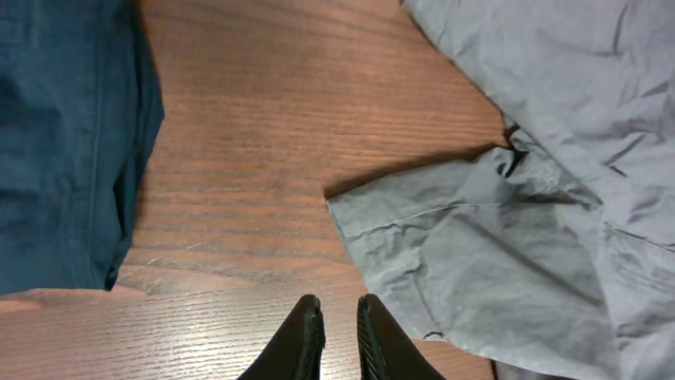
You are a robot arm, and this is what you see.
the surface at <155, 260> z-depth ... 238 millimeters
Euclidean the wooden table at pixel <264, 158>–the surface at <253, 280> ... 92 millimeters
proximity winner the surface at <624, 36> vs the surface at <171, 326> ... the surface at <171, 326>
